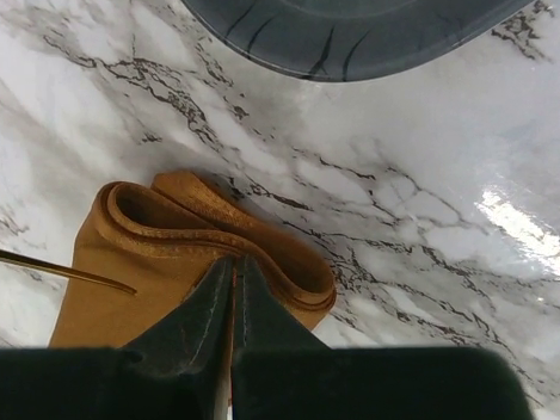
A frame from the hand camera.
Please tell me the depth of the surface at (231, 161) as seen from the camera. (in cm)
15.1 cm
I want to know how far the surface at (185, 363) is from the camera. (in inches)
2.8 in
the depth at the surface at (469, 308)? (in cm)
14.8 cm
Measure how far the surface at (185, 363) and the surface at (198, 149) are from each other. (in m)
0.094 m
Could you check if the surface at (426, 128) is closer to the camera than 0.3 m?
Yep
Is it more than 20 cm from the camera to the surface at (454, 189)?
Nope
